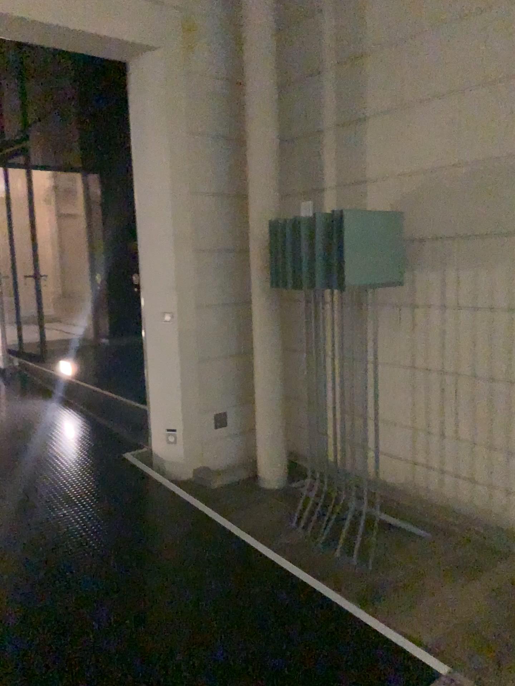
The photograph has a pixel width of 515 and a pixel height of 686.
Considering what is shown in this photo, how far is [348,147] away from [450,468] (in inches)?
86.3

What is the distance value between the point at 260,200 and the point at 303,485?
1.89m

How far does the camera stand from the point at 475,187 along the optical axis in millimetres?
3150

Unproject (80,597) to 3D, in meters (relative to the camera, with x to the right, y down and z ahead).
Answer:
(-0.79, 1.17, 2.55)

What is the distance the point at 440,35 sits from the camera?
323cm

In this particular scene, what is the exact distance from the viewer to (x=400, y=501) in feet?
11.5

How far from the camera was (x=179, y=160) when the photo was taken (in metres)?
3.98

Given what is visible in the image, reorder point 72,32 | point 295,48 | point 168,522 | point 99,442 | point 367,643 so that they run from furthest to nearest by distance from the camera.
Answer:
point 99,442 → point 295,48 → point 72,32 → point 168,522 → point 367,643

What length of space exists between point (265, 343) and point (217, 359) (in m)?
0.61

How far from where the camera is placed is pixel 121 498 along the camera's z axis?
138 inches

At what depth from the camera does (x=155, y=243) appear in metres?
3.99

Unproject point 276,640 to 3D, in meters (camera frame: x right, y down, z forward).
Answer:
(0.08, 1.22, 2.29)

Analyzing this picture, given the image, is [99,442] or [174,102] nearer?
[174,102]

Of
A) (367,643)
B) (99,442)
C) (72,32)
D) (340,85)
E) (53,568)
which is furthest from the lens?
(99,442)

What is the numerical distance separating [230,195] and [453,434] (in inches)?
90.8

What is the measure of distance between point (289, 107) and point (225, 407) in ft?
7.52

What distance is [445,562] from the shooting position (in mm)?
2904

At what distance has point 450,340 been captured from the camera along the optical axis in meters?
3.39

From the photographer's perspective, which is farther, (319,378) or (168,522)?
(319,378)

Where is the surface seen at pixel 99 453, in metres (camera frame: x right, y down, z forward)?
(-1.17, 0.87, 4.24)

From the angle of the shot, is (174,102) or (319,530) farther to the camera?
(174,102)

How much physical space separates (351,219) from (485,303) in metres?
0.93

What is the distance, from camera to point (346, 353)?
10.6 feet
